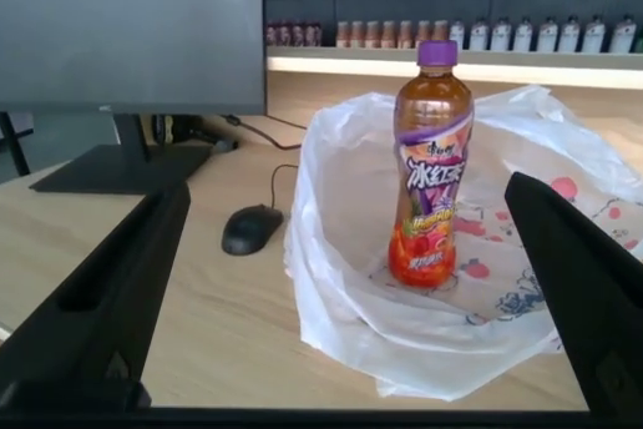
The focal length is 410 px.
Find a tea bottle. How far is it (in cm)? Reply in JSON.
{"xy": [431, 165], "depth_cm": 33.6}
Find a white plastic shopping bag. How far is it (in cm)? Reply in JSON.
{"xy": [335, 267], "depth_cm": 32.4}
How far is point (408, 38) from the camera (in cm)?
175.8
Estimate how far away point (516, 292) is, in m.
0.391
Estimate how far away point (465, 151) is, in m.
0.341
